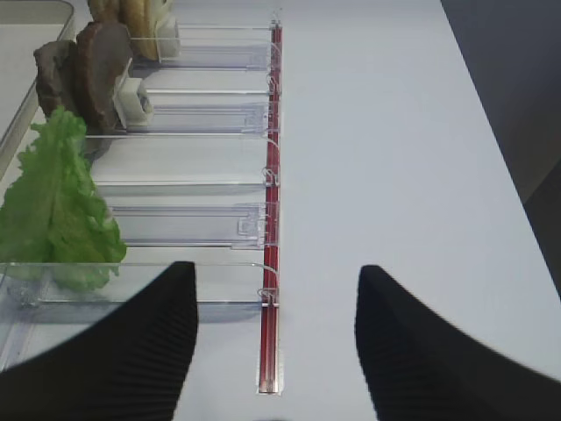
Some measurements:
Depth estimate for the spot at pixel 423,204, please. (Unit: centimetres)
34.4
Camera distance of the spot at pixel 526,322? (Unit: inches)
11.3
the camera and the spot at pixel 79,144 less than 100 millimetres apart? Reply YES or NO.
NO
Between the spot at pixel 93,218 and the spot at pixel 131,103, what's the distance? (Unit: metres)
0.152
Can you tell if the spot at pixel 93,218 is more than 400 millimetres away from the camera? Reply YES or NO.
NO
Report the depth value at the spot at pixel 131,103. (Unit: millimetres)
370
